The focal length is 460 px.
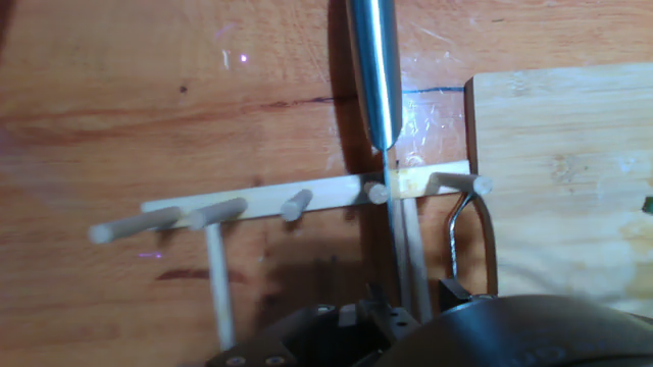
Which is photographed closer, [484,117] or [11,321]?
[484,117]

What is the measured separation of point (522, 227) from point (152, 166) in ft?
0.81

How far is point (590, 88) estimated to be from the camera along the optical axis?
0.952 feet

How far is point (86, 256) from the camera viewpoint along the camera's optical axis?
319mm

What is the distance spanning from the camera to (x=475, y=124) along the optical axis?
29.3cm

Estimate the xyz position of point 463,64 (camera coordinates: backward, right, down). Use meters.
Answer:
(-0.308, 0.087, -0.080)

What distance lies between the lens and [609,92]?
0.952ft

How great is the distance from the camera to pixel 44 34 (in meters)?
0.31

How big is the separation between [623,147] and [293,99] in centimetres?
21.3

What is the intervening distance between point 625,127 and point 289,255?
0.23 metres

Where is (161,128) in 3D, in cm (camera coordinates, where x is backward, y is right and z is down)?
(-31.4, -11.6, -3.8)

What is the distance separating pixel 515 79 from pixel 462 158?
0.193 ft

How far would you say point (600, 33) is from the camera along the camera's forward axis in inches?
12.01

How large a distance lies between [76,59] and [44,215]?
0.357 feet

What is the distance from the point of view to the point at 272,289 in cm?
31.7

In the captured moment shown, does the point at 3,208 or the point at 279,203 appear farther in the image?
the point at 3,208

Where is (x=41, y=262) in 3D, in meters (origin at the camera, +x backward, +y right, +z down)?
(-0.320, -0.202, 0.053)

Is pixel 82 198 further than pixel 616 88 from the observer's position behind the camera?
Yes

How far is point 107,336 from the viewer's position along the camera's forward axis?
32.1 cm

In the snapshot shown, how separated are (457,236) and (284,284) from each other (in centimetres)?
12.2

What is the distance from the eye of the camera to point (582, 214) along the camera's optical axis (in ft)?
0.96
